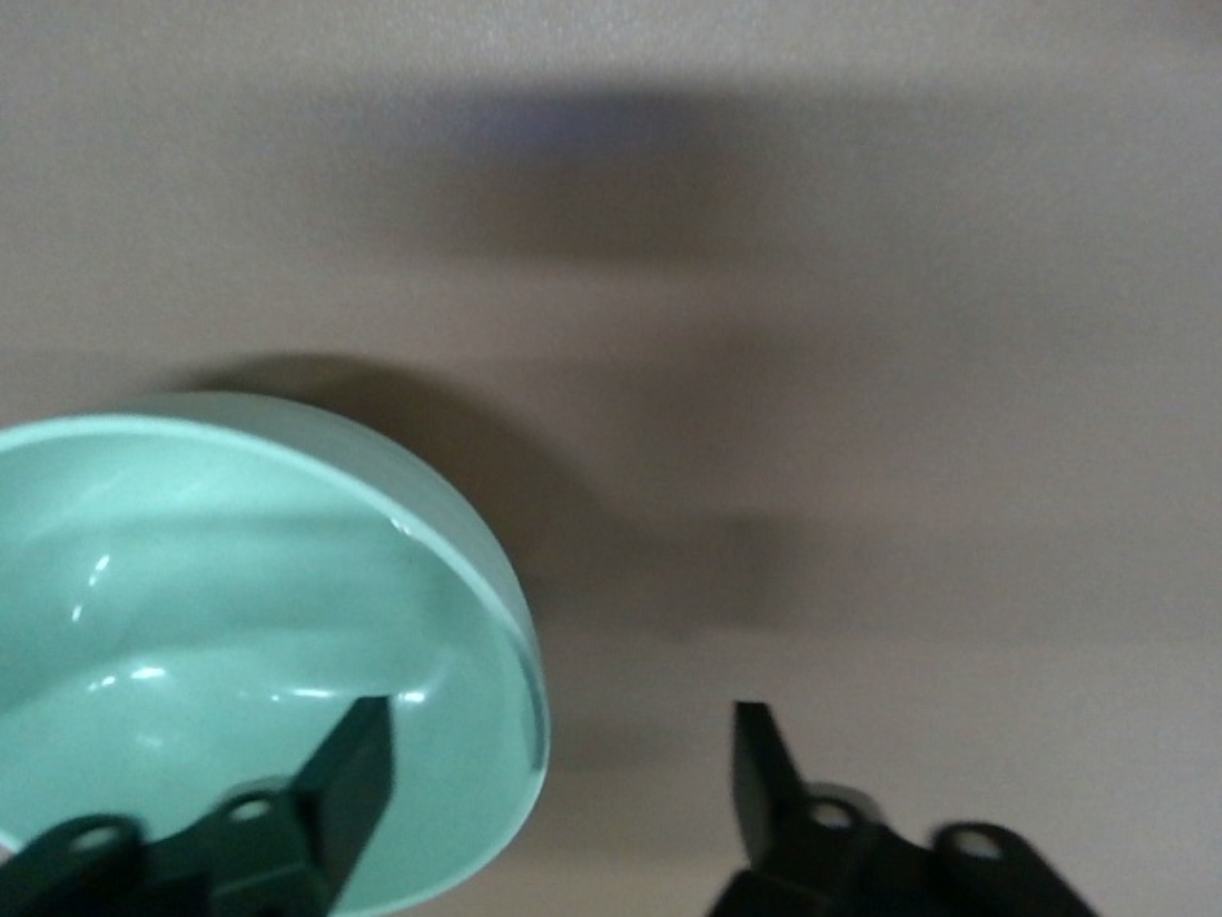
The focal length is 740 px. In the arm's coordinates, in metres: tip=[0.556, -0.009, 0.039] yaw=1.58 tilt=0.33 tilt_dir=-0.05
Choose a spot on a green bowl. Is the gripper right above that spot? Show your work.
Green bowl: pixel (230, 629)
Where the gripper would land: (577, 616)
Offset right in the picture ≈ -0.088 m
Offset up in the picture ≈ 0.006 m
Picture right, in the arm's axes = (cos(yaw), sin(yaw)) = (cos(1.58), sin(1.58)) = (-0.009, 1.000)
Picture up, in the arm's axes = (-sin(yaw), cos(yaw)) = (-1.000, -0.009)
Move = offset right × picture right + offset up × picture up = -0.088 × (-0.009, 1.000) + 0.006 × (-1.000, -0.009) = (-0.005, -0.088) m
Target = tip + move = (0.556, -0.009) + (-0.005, -0.088) = (0.551, -0.097) m
Length of the move = √((-0.005)² + (-0.088)²) = 0.088 m
Lined up (within 0.02 m)? 0.088 ≥ 0.02, so no
